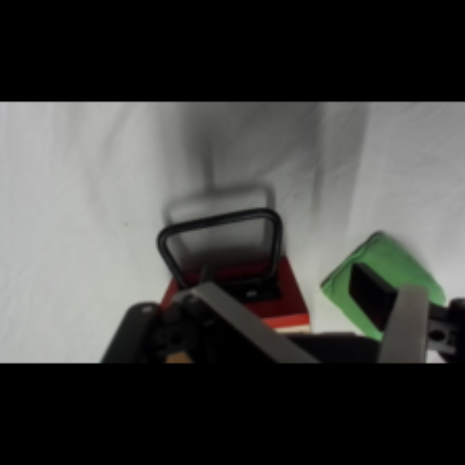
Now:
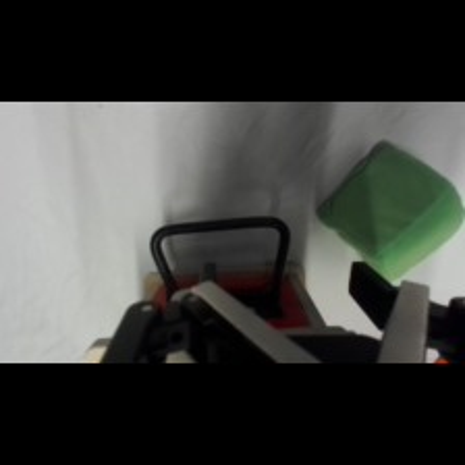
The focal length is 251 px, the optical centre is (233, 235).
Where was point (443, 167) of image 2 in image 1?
[433, 245]
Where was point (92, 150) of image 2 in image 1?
[123, 256]
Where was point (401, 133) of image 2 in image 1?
[396, 223]
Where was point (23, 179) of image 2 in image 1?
[70, 280]
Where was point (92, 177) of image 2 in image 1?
[126, 275]
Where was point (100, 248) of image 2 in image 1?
hidden
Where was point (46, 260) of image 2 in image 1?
[99, 332]
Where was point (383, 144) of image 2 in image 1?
[378, 234]
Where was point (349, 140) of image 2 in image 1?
[348, 232]
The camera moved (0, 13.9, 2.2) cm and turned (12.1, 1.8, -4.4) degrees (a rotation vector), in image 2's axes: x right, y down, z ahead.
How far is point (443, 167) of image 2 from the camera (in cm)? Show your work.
In image 1: (433, 245)
Lens distortion: small
Corrected for the turn = (433, 245) rotated by (-12.1, -1.8, 4.4) degrees = (424, 314)
Shift in y = 314 - 167 = 147 px
Pixels from centre = 314 - 235 = 79 px
Depth = (focal length · move down - pixels from centre · move ahead) / shift = (251 · 13.9 - 79 · 2.2) / 147 = (3488.9 - 173.8) / 147 = 3315.1 / 147 = 22.6 cm
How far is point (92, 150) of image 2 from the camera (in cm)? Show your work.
In image 1: (123, 256)
Lens distortion: small
Corrected for the turn = (123, 256) rotated by (-12.1, -1.8, 4.4) degrees = (106, 302)
Shift in y = 302 - 150 = 152 px
Pixels from centre = 302 - 235 = 67 px
Depth = (focal length · move down - pixels from centre · move ahead) / shift = (251 · 13.9 - 67 · 2.2) / 152 = (3488.9 - 147.4) / 152 = 3341.5 / 152 = 22.0 cm
